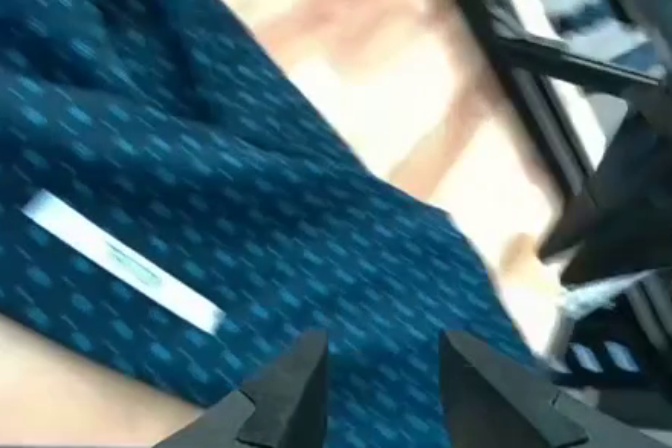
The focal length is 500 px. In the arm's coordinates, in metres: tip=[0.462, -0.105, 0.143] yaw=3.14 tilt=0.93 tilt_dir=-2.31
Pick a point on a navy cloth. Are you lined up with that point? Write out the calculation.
Navy cloth: at (98, 95)
Going straight down, the gripper lands at: (149, 382)
Error right in the image ≈ -0.042 m
Error up in the image ≈ 0.112 m
Image right, in the arm's axes = (cos(yaw), sin(yaw)) = (cos(3.14), sin(3.14)) = (-1.000, 0.002)
Image up, in the arm's axes = (-sin(yaw), cos(yaw)) = (-0.002, -1.000)
Move = error right * image right + error up * image up = -0.042 * (-1.000, 0.002) + 0.112 * (-0.002, -1.000) = (0.042, -0.112) m
New position = tip + move = (0.462, -0.105) + (0.042, -0.112) = (0.504, -0.217) m
Length of the move = sqrt(0.042^2 + (-0.112)^2) = 0.120 m
Lined up (within 0.02 m)? 0.120 >= 0.02, so no
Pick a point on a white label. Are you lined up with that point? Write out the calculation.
White label: at (46, 210)
Going straight down, the gripper lands at: (149, 382)
Error right in the image ≈ -0.051 m
Error up in the image ≈ 0.064 m
Image right, in the arm's axes = (cos(yaw), sin(yaw)) = (cos(3.14), sin(3.14)) = (-1.000, 0.002)
Image up, in the arm's axes = (-sin(yaw), cos(yaw)) = (-0.002, -1.000)
Move = error right * image right + error up * image up = -0.051 * (-1.000, 0.002) + 0.064 * (-0.002, -1.000) = (0.051, -0.064) m
New position = tip + move = (0.462, -0.105) + (0.051, -0.064) = (0.513, -0.169) m
Length of the move = sqrt(0.051^2 + (-0.064)^2) = 0.082 m
Lined up (within 0.02 m)? 0.082 >= 0.02, so no
